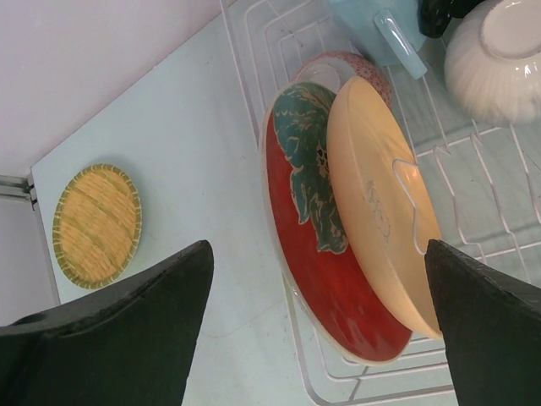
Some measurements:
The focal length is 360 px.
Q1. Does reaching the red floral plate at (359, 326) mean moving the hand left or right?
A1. Right for the red floral plate at (359, 326).

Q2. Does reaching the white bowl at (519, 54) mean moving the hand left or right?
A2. Right for the white bowl at (519, 54).

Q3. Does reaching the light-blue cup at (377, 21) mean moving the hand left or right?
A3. Right for the light-blue cup at (377, 21).

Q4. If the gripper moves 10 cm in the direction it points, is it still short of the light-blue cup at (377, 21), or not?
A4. yes

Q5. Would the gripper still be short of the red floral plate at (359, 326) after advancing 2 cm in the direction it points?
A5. no

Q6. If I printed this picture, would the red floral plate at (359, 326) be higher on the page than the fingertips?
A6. No.

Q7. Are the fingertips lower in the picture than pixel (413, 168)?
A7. Yes.

